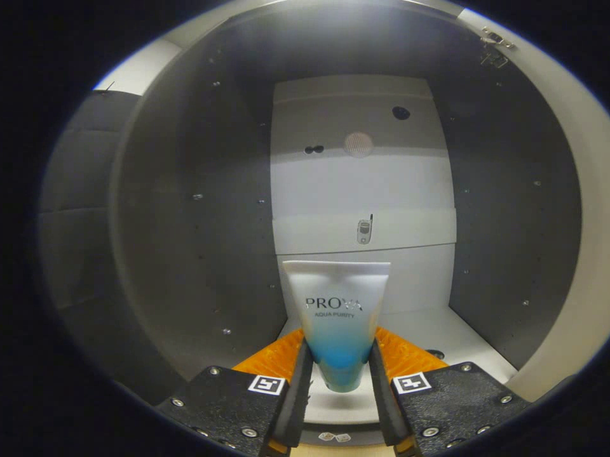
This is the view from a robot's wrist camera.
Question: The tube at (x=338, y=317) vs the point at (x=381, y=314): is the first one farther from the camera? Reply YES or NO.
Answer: NO.

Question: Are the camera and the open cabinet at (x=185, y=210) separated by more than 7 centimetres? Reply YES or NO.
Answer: YES.

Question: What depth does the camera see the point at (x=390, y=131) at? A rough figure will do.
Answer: 34 centimetres.

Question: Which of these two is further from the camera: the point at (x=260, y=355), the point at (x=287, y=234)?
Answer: The point at (x=287, y=234).

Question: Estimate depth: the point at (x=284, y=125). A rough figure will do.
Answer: 38 centimetres.

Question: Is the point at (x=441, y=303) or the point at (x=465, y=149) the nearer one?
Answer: The point at (x=465, y=149).

